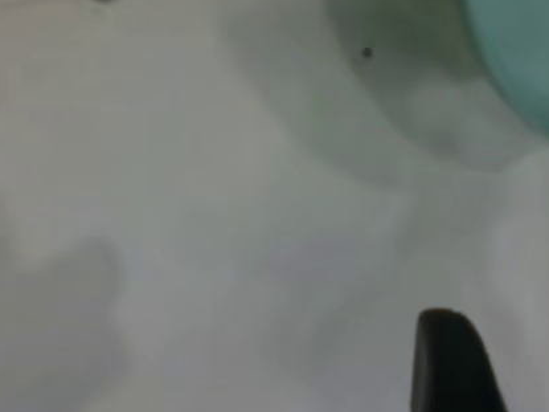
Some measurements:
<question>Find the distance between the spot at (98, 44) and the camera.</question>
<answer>300 mm</answer>
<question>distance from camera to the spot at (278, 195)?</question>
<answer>337 mm</answer>
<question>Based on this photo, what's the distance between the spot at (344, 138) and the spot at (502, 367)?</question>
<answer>142 mm</answer>
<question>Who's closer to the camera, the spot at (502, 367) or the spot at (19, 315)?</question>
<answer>the spot at (19, 315)</answer>
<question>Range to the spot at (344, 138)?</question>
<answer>355 mm</answer>
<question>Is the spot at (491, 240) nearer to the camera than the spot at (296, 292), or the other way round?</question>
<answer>the spot at (296, 292)</answer>
